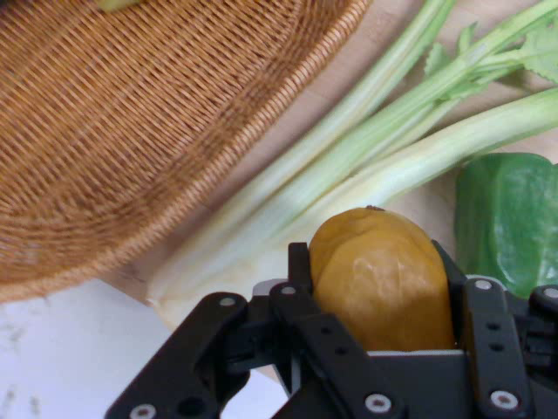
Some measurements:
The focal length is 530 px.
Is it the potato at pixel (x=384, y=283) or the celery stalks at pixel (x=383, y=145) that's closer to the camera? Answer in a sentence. Between the potato at pixel (x=384, y=283) and the celery stalks at pixel (x=383, y=145), the lens is nearest to the potato.
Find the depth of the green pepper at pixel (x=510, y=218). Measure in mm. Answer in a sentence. The camera is separated from the green pepper at pixel (x=510, y=218) by 260 mm.
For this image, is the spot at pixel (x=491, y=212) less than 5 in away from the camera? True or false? False.
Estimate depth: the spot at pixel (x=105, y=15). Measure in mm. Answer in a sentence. Relative to the camera, the spot at pixel (x=105, y=15) sits at a depth of 340 mm.
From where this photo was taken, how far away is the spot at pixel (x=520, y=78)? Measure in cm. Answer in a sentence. The depth of the spot at pixel (x=520, y=78) is 33.9 cm.
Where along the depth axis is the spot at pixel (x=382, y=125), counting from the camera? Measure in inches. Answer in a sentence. In camera coordinates, the spot at pixel (x=382, y=125) has a depth of 11.8 in.
